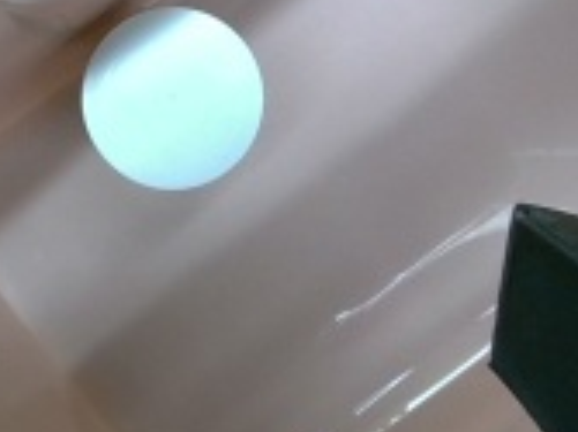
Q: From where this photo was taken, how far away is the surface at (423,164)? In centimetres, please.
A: ~24 cm
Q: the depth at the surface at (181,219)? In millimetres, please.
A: ~221 mm
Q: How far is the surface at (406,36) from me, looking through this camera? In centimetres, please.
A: ~23 cm
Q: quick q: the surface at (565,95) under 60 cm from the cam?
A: Yes
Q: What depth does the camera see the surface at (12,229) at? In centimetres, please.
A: ~21 cm
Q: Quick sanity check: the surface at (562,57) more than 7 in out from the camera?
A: Yes
